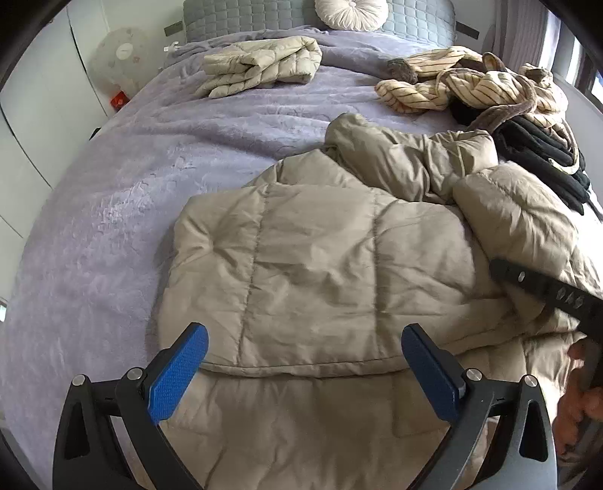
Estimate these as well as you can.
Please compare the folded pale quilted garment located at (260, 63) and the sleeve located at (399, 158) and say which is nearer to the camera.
The sleeve.
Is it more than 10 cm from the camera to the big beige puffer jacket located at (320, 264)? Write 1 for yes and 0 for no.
1
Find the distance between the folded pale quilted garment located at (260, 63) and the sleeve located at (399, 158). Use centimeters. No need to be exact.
45 cm.
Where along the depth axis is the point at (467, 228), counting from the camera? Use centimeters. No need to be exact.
18 cm.
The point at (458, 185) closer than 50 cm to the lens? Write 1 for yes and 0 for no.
1
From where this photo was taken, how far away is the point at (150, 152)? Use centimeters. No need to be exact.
37 cm.
